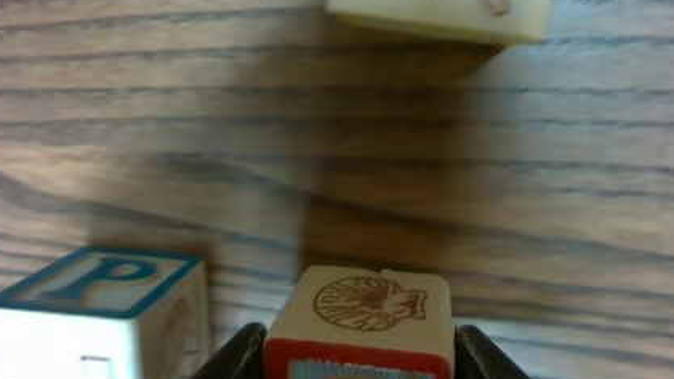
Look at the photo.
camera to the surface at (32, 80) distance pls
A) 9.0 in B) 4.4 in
B

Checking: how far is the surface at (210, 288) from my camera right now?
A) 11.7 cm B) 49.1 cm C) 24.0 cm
A

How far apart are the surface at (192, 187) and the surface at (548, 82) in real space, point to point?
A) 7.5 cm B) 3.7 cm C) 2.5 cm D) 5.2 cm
A

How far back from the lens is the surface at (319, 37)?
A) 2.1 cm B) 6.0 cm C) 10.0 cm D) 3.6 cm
C

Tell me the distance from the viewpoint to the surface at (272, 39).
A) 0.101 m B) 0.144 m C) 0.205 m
A

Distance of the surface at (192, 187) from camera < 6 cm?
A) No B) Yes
A

